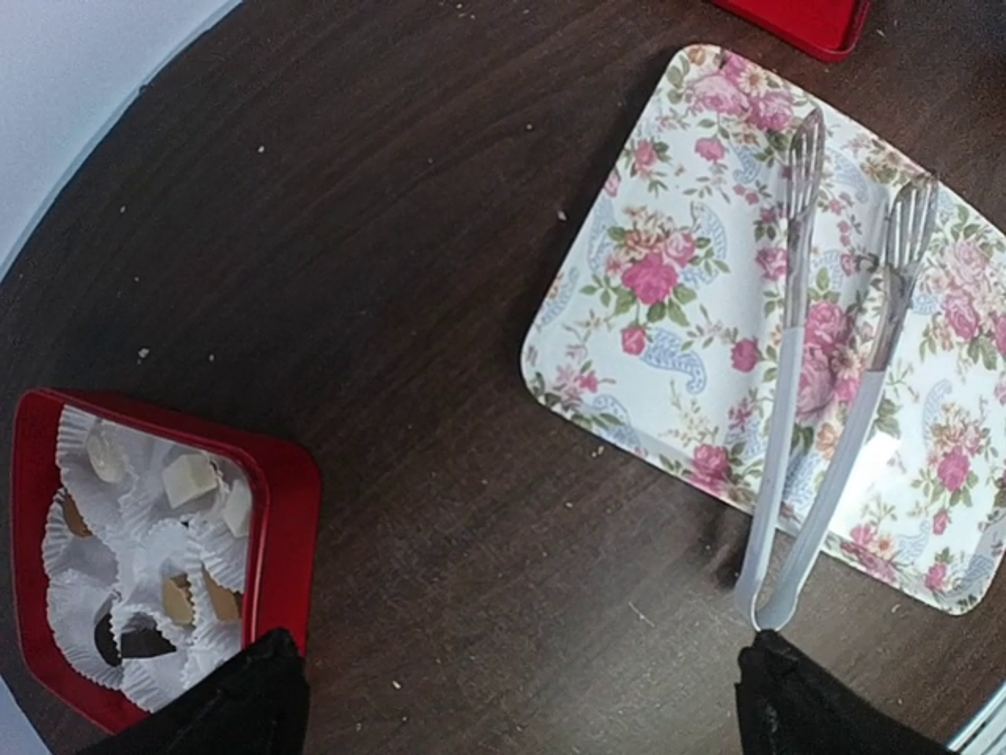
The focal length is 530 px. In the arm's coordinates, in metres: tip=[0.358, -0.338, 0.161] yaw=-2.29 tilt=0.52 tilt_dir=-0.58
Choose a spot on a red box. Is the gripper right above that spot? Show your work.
Red box: at (285, 480)
Spot straight below the gripper: (546, 535)
Offset right in the image ≈ -0.112 m
Offset up in the image ≈ 0.025 m
Image right, in the arm's axes = (cos(yaw), sin(yaw)) = (cos(-2.29), sin(-2.29)) = (-0.659, -0.752)
Image up, in the arm's axes = (-sin(yaw), cos(yaw)) = (0.752, -0.659)
Move = offset right * image right + offset up * image up = -0.112 * (-0.659, -0.752) + 0.025 * (0.752, -0.659) = (0.093, 0.068) m
Goal = tip + move = (0.358, -0.338) + (0.093, 0.068) = (0.451, -0.270) m
Distance to move = sqrt(0.093^2 + 0.068^2) = 0.115 m
Lined up (within 0.02 m)? 0.115 >= 0.02, so no
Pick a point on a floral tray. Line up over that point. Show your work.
Floral tray: at (651, 346)
Spot straight below the gripper: (546, 535)
Offset right in the image ≈ 0.048 m
Offset up in the image ≈ 0.087 m
Image right, in the arm's axes = (cos(yaw), sin(yaw)) = (cos(-2.29), sin(-2.29)) = (-0.659, -0.752)
Image up, in the arm's axes = (-sin(yaw), cos(yaw)) = (0.752, -0.659)
Move = offset right * image right + offset up * image up = 0.048 * (-0.659, -0.752) + 0.087 * (0.752, -0.659) = (0.034, -0.093) m
Goal = tip + move = (0.358, -0.338) + (0.034, -0.093) = (0.392, -0.431) m
Distance to move = sqrt(0.034^2 + (-0.093)^2) = 0.099 m
Lined up already (within 0.02 m)? 0.099 >= 0.02, so no
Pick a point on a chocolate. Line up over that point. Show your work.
Chocolate: at (106, 645)
Spot straight below the gripper: (546, 535)
Offset right in the image ≈ -0.266 m
Offset up in the image ≈ -0.091 m
Image right, in the arm's axes = (cos(yaw), sin(yaw)) = (cos(-2.29), sin(-2.29)) = (-0.659, -0.752)
Image up, in the arm's axes = (-sin(yaw), cos(yaw)) = (0.752, -0.659)
Move = offset right * image right + offset up * image up = -0.266 * (-0.659, -0.752) + (-0.091) * (0.752, -0.659) = (0.107, 0.260) m
Goal = tip + move = (0.358, -0.338) + (0.107, 0.260) = (0.465, -0.078) m
Distance to move = sqrt(0.107^2 + 0.260^2) = 0.281 m
Lined up already (within 0.02 m)? 0.281 >= 0.02, so no
